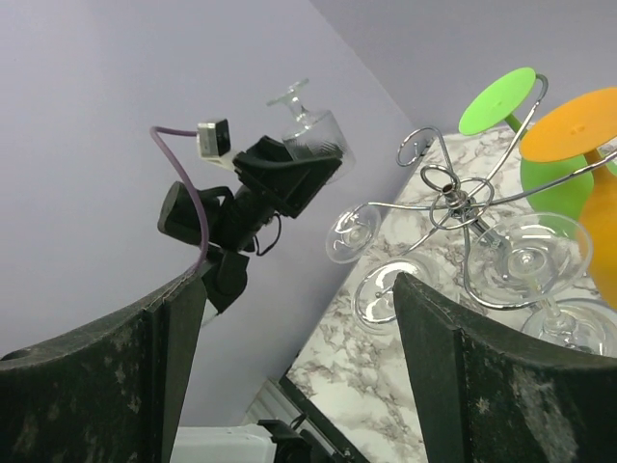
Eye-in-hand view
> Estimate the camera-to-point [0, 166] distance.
about 59.2 centimeters
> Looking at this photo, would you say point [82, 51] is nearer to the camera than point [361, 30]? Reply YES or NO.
YES
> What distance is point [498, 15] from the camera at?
about 62.6 centimeters
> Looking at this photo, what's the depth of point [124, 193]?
about 68.4 centimeters
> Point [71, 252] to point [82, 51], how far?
about 34.2 centimeters
